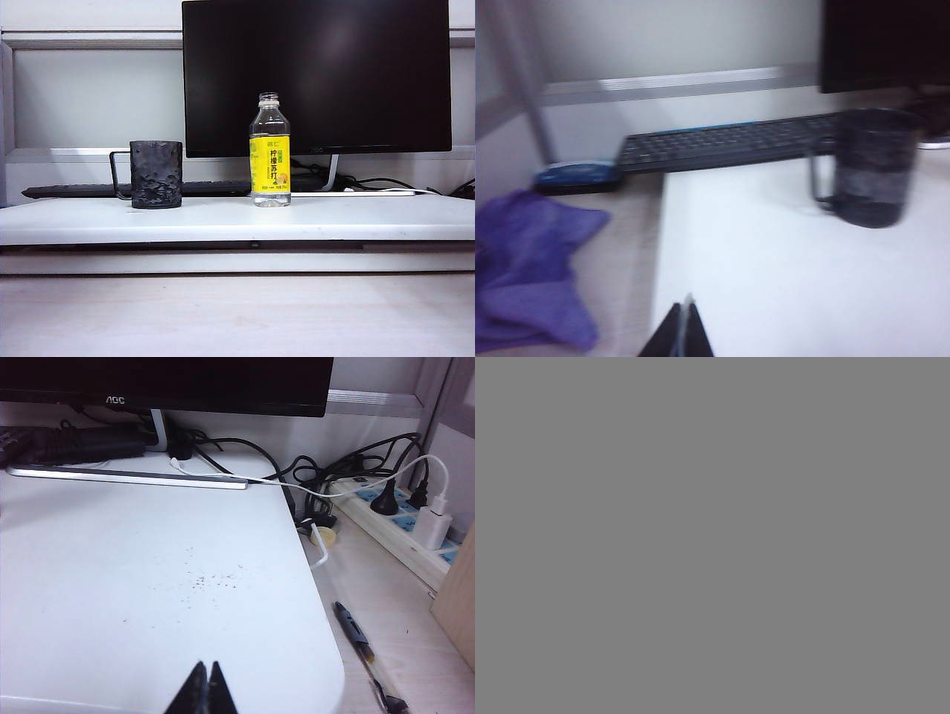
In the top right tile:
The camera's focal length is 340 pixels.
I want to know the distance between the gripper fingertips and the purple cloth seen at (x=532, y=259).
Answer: approximately 31 centimetres
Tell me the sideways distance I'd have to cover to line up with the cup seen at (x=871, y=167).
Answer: right by 15 centimetres
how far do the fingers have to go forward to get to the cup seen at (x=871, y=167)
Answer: approximately 21 centimetres
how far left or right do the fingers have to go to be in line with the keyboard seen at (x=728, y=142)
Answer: right by 2 centimetres
